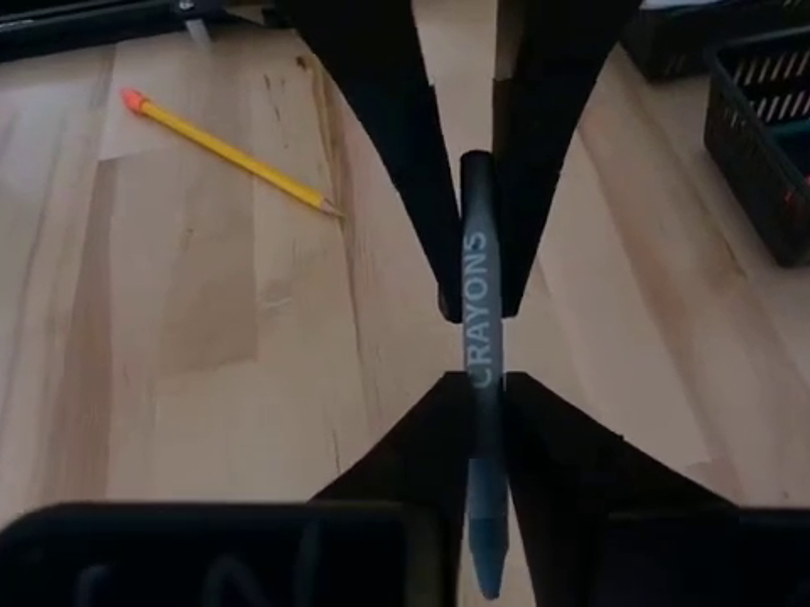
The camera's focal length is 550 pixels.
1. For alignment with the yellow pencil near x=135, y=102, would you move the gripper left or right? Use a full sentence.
To center on the yellow pencil near x=135, y=102, the arm must translate left.
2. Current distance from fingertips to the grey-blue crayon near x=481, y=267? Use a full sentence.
Measured from the fingertips, the grey-blue crayon near x=481, y=267 is 2.7 cm away.
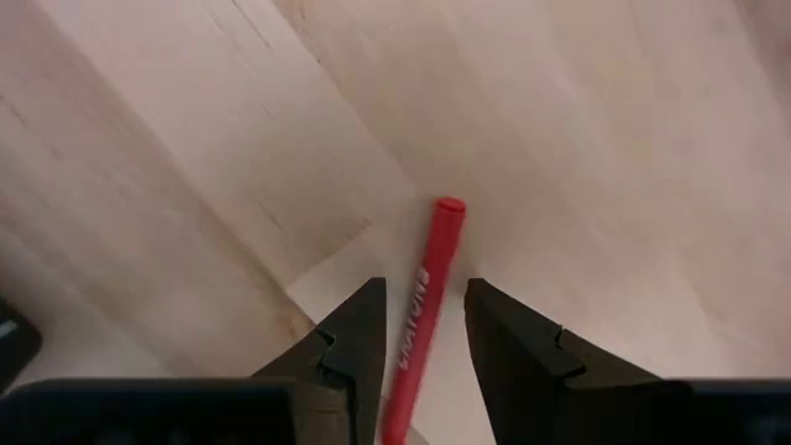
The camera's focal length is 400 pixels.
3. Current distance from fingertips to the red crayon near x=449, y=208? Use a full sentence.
Measured from the fingertips, the red crayon near x=449, y=208 is 2.4 cm away.
